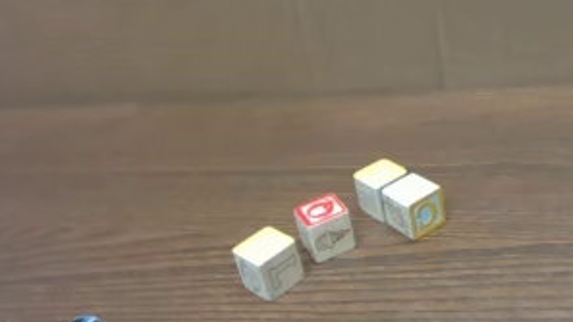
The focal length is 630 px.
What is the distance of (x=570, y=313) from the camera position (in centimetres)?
33.0

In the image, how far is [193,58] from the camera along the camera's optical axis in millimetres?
747

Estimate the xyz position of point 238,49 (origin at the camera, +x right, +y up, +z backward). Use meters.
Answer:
(-0.051, 0.125, -0.715)

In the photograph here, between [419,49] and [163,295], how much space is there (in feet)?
1.124

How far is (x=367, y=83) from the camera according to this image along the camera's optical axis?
2.184ft

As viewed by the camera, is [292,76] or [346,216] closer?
[346,216]

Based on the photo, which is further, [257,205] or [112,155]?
[112,155]

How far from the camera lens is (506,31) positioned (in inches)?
22.56

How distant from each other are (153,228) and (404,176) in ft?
0.685

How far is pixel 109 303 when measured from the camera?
0.455m

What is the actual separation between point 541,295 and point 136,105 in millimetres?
574

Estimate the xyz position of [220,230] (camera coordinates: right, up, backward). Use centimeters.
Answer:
(-4.7, -5.2, -50.0)

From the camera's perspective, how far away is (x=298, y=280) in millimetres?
419

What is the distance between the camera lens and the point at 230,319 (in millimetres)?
408

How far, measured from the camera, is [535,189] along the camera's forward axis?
43.9 centimetres

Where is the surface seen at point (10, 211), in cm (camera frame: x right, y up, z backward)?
(-24.2, -4.3, -62.2)

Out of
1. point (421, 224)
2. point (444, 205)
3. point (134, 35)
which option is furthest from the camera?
point (134, 35)

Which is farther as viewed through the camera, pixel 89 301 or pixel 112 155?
pixel 112 155

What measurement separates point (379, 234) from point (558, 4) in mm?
286

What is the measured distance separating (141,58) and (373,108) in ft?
0.991

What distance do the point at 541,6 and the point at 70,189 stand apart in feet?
1.545

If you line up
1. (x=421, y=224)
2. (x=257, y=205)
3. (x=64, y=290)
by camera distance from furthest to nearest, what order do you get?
1. (x=257, y=205)
2. (x=64, y=290)
3. (x=421, y=224)

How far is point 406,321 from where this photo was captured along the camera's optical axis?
363 mm
